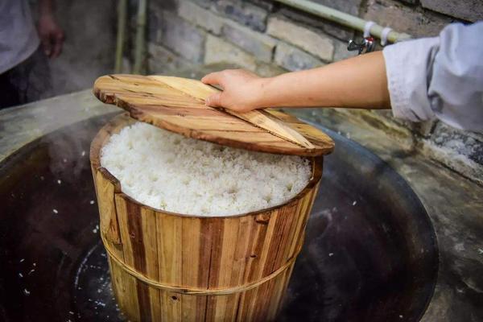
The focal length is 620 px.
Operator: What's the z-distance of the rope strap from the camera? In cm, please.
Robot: 100.4
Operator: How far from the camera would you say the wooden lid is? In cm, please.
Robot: 93.6
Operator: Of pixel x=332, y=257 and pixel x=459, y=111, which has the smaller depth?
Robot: pixel x=459, y=111
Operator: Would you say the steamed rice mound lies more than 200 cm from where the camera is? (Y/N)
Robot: N
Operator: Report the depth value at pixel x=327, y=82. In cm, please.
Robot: 94.7
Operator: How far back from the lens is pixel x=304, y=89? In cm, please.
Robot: 96.6
